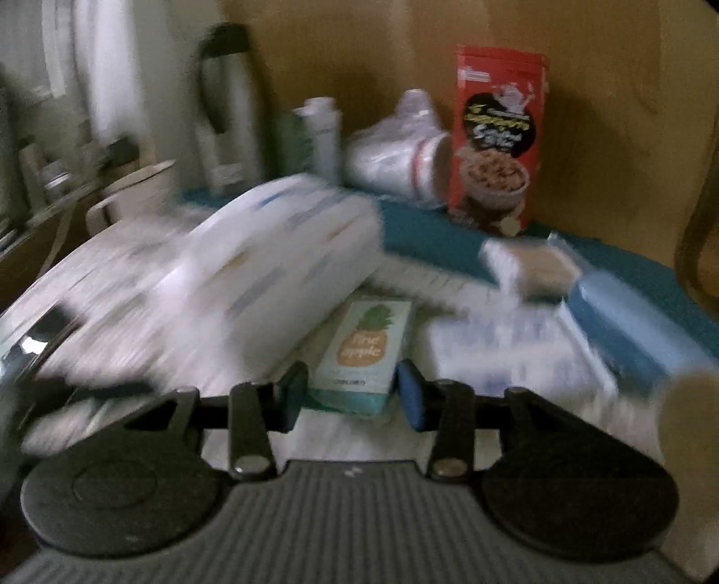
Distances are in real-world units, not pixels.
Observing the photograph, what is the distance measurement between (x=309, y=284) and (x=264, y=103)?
353mm

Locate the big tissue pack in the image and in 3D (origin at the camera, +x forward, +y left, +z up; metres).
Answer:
(252,265), at (0.176, 0.054, 0.012)

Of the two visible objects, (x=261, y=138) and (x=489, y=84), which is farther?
(x=261, y=138)

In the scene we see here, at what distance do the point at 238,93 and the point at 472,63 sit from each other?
0.302 metres

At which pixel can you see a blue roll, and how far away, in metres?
(629, 332), 0.147 metres

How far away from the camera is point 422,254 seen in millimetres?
286

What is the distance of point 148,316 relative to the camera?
0.237 metres

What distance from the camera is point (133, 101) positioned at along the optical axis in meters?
0.480

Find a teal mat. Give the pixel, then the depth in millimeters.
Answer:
(431, 242), 303 millimeters

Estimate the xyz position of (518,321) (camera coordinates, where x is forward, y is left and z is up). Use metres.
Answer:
(0.192, -0.104, -0.021)

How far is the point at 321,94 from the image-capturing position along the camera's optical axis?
1.452 ft

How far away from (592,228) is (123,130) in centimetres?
86.7

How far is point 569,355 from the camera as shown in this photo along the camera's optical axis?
16.0cm

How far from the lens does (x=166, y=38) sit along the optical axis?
0.453m

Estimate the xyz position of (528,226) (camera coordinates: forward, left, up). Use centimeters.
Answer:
(33.0, -19.5, 6.8)

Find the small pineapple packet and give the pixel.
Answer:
(364, 354)

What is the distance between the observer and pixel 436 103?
0.368 metres

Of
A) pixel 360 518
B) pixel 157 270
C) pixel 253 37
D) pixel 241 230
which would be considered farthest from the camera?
pixel 253 37

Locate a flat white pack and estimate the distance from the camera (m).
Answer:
(508, 354), 0.168 m

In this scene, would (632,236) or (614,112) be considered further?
(632,236)

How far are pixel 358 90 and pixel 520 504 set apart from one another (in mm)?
488

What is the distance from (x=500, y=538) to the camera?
36mm
